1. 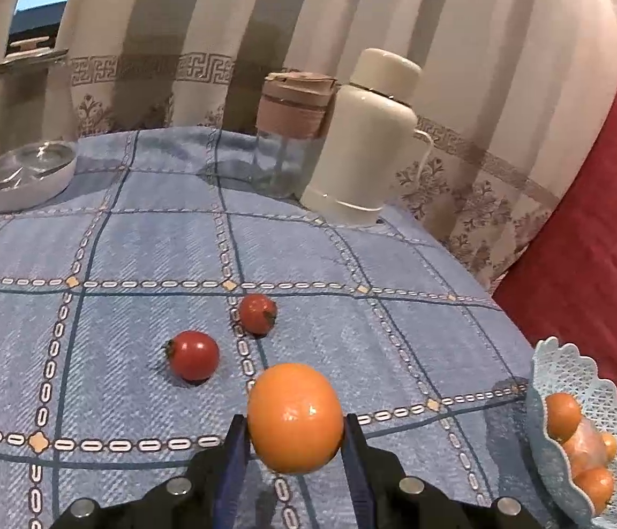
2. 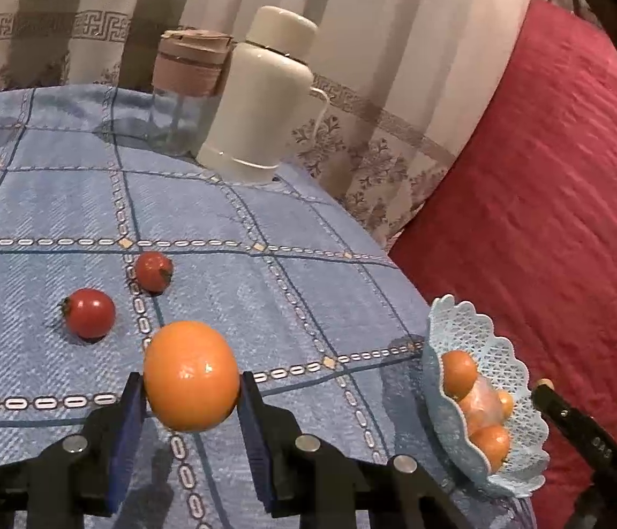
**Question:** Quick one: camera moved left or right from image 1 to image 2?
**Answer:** Right.

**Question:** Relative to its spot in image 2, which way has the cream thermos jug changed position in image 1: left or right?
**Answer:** Right.

